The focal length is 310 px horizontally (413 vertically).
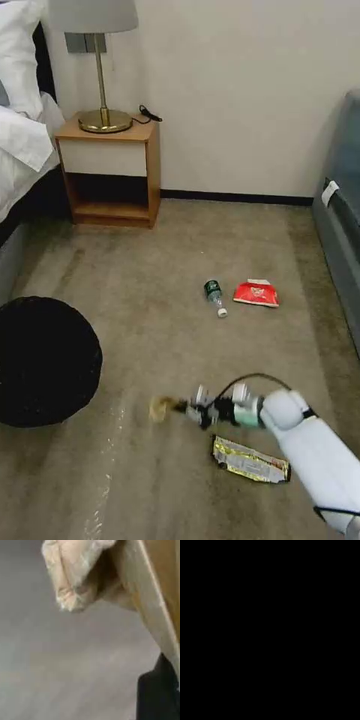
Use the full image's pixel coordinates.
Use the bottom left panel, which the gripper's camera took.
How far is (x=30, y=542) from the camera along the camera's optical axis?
43.0cm

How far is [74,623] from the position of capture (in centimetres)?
34.1

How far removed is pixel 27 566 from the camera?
1.314 ft

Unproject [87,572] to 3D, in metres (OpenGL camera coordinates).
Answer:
(0.000, 0.016, -0.117)

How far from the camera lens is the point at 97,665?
0.30m

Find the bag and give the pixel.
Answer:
[163, 567]

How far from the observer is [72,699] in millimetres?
284

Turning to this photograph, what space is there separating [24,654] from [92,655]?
2.63 inches

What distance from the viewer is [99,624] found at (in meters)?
0.34

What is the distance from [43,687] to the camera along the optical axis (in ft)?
0.97

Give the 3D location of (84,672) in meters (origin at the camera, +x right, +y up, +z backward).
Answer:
(-0.004, -0.031, -0.302)

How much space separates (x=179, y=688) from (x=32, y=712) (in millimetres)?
195

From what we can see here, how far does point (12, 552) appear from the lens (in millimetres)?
418
